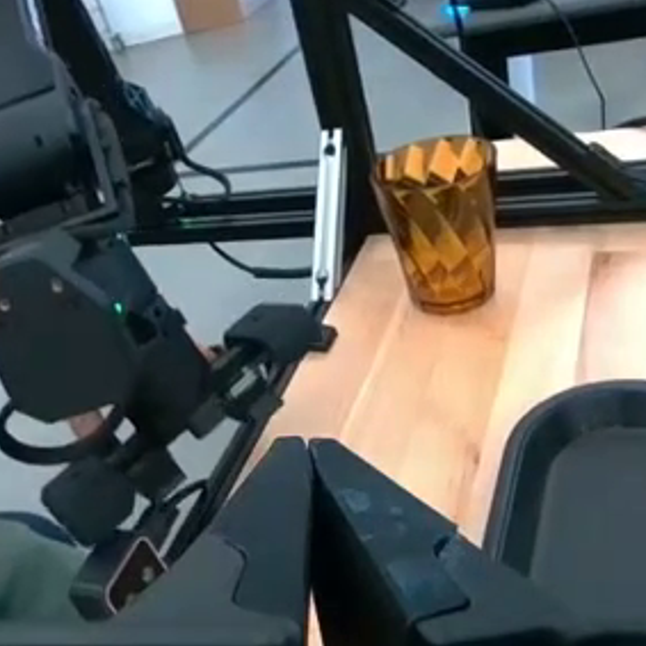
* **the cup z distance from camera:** 54.7cm.
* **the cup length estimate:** 12.9cm.
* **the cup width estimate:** 7.6cm.
